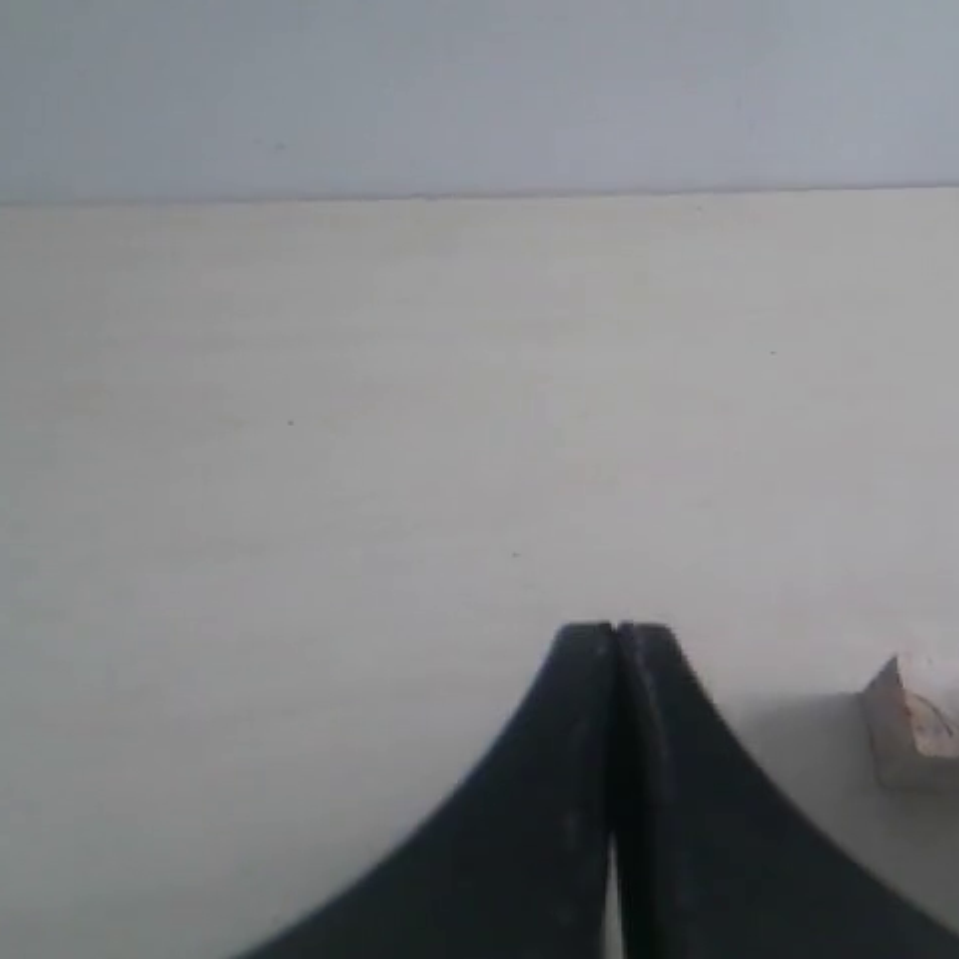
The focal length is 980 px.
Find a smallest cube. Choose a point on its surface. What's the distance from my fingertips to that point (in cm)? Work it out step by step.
Where the fingertips would meet: pixel (627, 697), depth ≈ 12.0 cm
Smallest cube: pixel (940, 718), depth ≈ 35.9 cm
Ahead = object depth - fingertip depth = 35.9 - 12.0 = 23.9 cm
Right of the fingertips ≈ 11.7 cm
Down from the fingertips ≈ 7.1 cm
Distance = sqrt(ahead^2 + right^2 + down^2) = sqrt(23.9^2 + 11.7^2 + 7.1^2) = 27.5 cm
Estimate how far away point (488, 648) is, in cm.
39.7
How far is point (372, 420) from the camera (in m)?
0.459
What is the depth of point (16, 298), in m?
0.477
